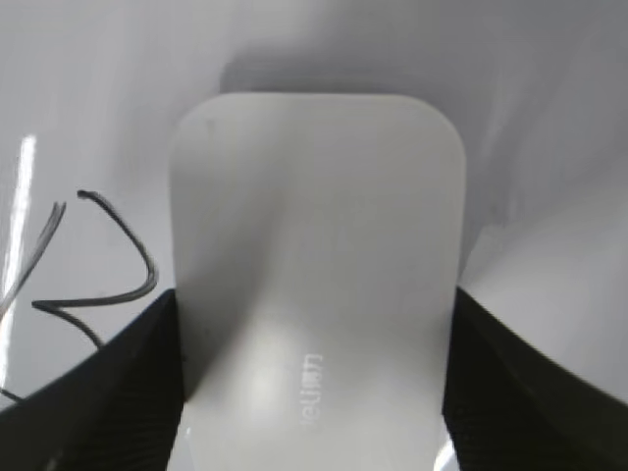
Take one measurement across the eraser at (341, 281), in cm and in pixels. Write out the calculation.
Actual size: about 6.0 cm
Edges: (176, 281), (454, 281)
Size in pixels = 454 - 176 = 278 px
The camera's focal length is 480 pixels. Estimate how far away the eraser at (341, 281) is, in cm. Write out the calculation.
Distance from the camera = focal length * actual size / size in pixels = 480 * 6.0 / 278 = 10.4 cm
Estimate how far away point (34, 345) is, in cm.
15.6
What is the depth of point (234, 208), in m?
0.10
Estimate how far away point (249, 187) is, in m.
0.10
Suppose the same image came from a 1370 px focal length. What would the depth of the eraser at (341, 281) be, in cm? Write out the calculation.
Distance from the camera = focal length * actual size / size in pixels = 1370 * 6.0 / 278 = 29.6 cm
